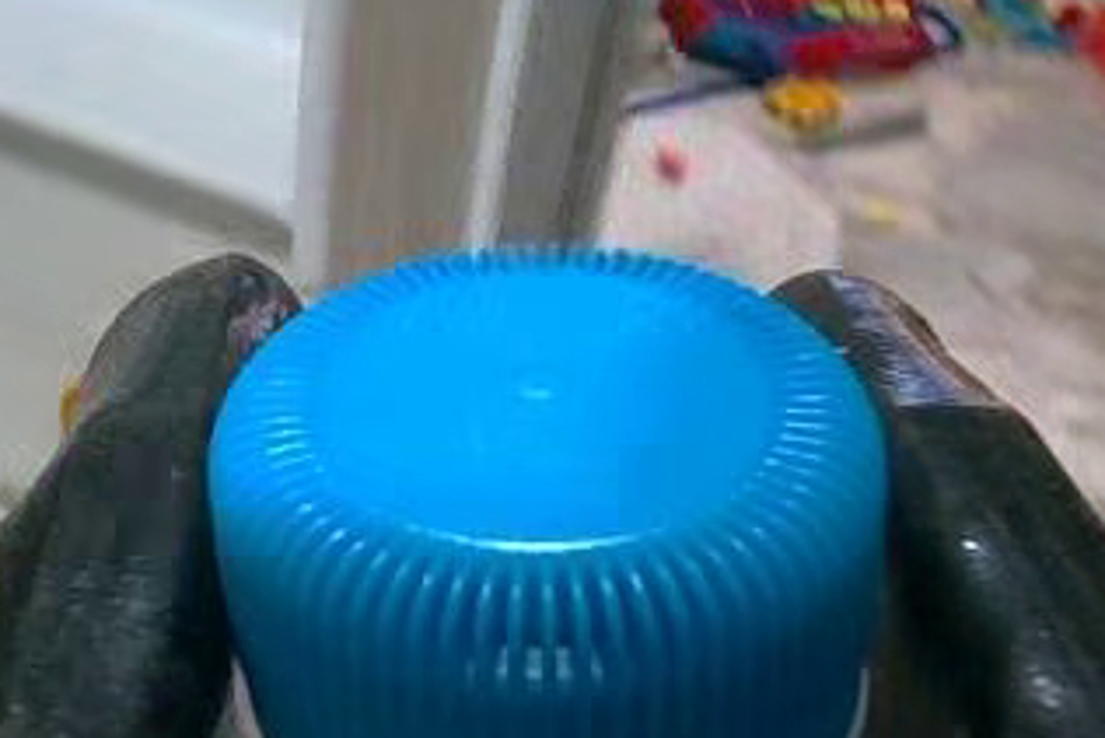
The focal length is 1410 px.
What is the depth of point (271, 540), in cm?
6.4
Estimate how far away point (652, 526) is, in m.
0.062
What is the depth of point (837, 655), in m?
0.066
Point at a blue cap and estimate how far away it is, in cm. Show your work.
Pixel: (547, 505)
Opposite edges: (222, 571), (879, 571)
Span in pixels = 879 - 222 = 657 px
Real span ≈ 3.1 cm
Distance = focal length * real span / span in pixels = 1410 * 3.1 / 657 = 6.7 cm
